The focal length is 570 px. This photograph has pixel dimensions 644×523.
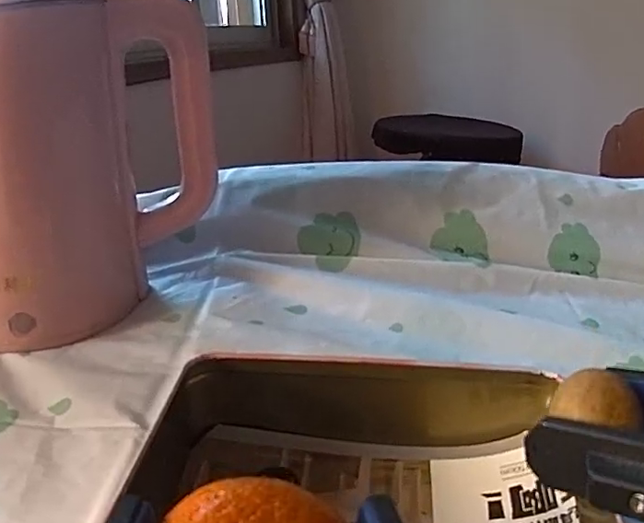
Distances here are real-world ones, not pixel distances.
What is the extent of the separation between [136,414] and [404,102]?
8.076 feet

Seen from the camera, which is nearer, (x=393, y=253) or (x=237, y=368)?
(x=237, y=368)

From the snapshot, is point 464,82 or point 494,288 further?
point 464,82

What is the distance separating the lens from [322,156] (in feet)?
7.874

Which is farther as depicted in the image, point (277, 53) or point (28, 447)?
point (277, 53)

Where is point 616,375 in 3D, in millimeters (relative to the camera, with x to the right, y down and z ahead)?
(79, 26, 133)

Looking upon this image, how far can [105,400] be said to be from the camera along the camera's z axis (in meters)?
0.258

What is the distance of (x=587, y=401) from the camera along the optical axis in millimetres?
126

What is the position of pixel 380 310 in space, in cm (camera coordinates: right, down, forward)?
(3.5, 2.9, 33.6)

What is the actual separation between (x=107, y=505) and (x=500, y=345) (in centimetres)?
22.0

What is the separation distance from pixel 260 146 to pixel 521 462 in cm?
194.9

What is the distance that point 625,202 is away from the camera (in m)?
0.425

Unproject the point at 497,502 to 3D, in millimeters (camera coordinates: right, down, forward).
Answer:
(69, 88, 193)

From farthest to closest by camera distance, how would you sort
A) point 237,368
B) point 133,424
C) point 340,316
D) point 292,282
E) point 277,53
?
1. point 277,53
2. point 292,282
3. point 340,316
4. point 133,424
5. point 237,368

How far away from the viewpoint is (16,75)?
26.1 centimetres

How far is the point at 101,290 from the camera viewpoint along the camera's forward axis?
32.4cm

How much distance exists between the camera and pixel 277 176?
17.28 inches

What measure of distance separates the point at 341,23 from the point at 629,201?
224.2cm

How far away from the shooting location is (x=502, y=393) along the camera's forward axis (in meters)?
0.206

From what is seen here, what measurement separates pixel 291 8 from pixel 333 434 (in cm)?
228.9

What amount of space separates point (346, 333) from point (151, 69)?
4.445 feet

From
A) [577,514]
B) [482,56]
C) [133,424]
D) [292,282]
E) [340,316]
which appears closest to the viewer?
[577,514]

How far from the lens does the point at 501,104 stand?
238.2 cm
